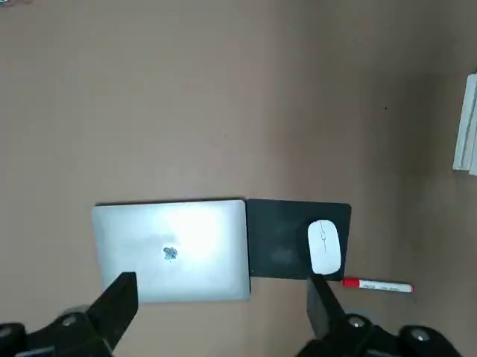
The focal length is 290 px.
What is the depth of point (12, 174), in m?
0.569
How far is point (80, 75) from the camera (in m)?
0.535
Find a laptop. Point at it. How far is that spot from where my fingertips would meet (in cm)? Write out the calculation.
Where the fingertips would meet: at (224, 276), depth ≈ 15.6 cm
Laptop: at (184, 248), depth ≈ 57.5 cm
Forward = object depth − fingertip depth = 57.5 − 15.6 = 41.9 cm
Right of the fingertips ≈ -10.2 cm
Down from the fingertips ≈ 8.1 cm
Distance = √(forward² + right² + down²) = √(41.9² + (-10.2)² + 8.1²) = 43.9 cm
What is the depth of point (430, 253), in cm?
57.4
